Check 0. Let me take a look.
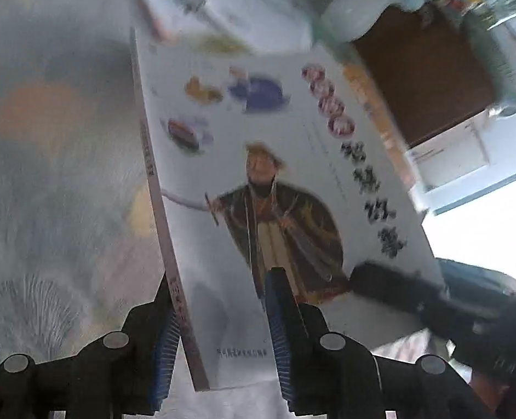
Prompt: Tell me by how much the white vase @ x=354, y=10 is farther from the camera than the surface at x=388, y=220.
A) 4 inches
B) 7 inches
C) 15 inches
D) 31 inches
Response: C)

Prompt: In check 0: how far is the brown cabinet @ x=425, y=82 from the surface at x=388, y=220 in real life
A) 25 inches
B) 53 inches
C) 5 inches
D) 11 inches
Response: A)

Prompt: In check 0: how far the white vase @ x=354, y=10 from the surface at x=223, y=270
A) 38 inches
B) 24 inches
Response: B)

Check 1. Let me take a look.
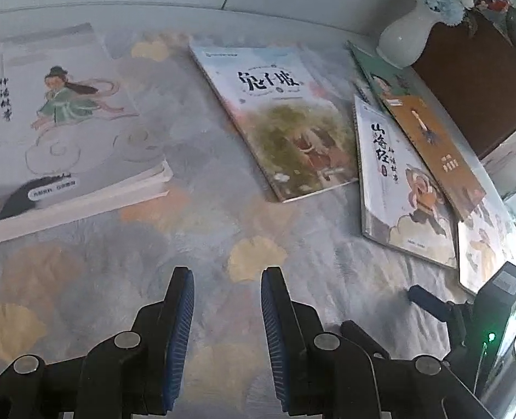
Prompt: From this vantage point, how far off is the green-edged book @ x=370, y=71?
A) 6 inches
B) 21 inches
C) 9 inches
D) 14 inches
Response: B)

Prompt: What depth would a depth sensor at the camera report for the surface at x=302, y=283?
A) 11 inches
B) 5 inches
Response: A)

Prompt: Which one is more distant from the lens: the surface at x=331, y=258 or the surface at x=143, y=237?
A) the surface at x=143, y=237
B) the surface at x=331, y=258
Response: B)

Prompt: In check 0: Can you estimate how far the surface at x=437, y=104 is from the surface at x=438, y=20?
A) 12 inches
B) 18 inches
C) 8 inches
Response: C)

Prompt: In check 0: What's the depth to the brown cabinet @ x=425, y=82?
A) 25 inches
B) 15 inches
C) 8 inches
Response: A)

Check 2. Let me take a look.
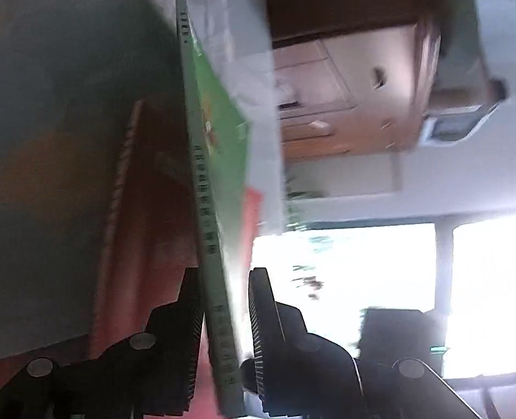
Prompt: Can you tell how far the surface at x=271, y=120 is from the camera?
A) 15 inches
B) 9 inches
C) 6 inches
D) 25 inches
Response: A)

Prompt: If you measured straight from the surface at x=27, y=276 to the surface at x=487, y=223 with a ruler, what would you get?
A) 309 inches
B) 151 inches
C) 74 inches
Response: C)

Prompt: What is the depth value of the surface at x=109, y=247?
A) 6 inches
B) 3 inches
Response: A)

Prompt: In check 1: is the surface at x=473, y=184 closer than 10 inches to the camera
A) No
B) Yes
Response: A)

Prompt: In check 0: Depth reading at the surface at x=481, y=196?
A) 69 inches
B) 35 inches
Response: A)

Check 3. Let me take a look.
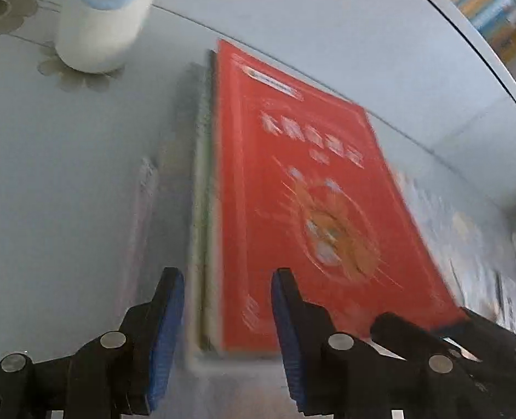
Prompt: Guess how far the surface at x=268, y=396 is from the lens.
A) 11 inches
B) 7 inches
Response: B)

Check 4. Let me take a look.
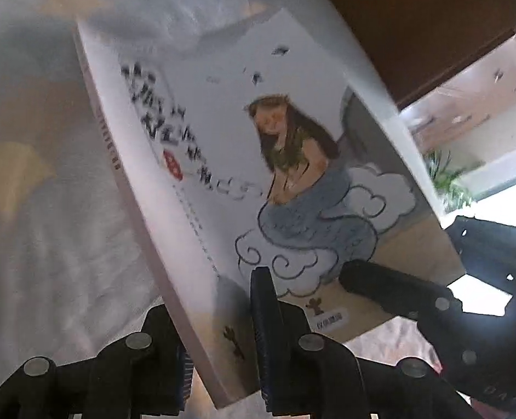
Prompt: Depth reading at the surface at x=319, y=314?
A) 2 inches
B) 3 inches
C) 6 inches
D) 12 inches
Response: C)

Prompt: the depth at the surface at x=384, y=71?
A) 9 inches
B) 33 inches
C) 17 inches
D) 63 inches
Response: C)

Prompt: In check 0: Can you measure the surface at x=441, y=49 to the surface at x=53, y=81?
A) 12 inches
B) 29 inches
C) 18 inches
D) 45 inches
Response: B)

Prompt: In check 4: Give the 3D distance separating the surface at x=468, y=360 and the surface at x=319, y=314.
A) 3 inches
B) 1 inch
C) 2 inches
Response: A)

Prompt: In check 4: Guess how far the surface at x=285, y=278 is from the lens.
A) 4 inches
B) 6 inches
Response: B)

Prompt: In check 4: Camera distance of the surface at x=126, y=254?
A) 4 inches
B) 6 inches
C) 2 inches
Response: B)

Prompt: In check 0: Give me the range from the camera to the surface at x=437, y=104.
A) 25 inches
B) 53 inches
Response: A)

